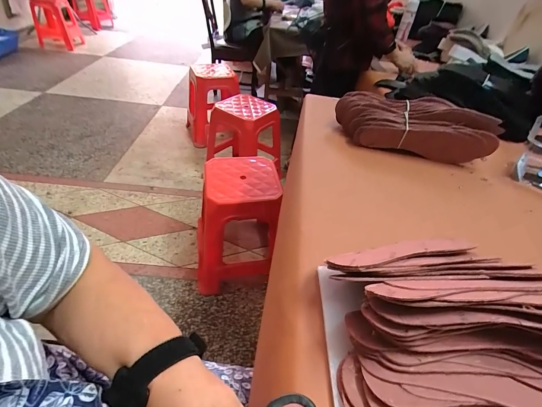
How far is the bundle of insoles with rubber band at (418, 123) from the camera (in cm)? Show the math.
Endpoints: (335, 109), (499, 142)
Physical size ≈ 37.2 cm
Apparent size = sqrt((499 - 335)^2 + (142 - 109)^2) = 167 px
Focal length ≈ 280 px
Depth = focal length * physical size / apparent size = 280 * 37.2 / 167 = 62.4 cm
